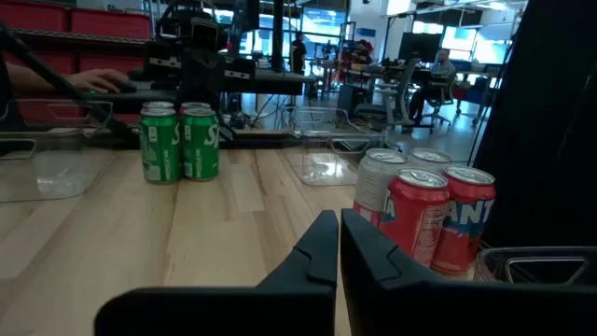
Query: right or left: where does the white can located at (382, 161) have to go to get to the green can located at (159, 125)?
(1) left
(2) right
Result: 1
Query: relative to the silver-white can located at (430, 159), is the green can located at (159, 125) left or right in the picture?
(1) right
(2) left
Result: 2
